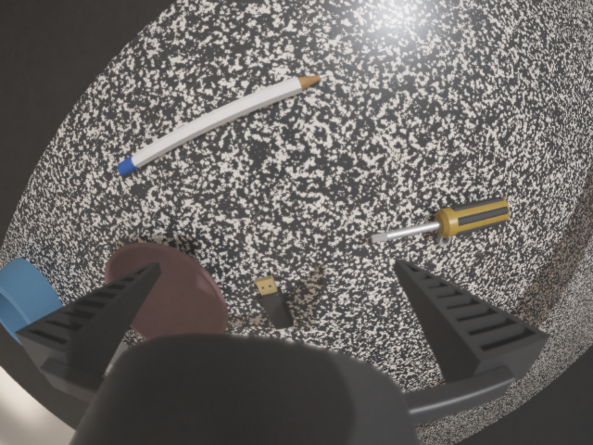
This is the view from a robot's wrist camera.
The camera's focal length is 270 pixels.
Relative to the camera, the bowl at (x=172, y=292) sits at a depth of 19cm.
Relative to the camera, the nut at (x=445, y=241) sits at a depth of 18cm.
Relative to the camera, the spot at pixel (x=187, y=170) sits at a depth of 16cm.
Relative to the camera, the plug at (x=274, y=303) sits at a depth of 18cm.
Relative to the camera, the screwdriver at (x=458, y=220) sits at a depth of 15cm.
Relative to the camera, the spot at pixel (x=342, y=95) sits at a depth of 14cm.
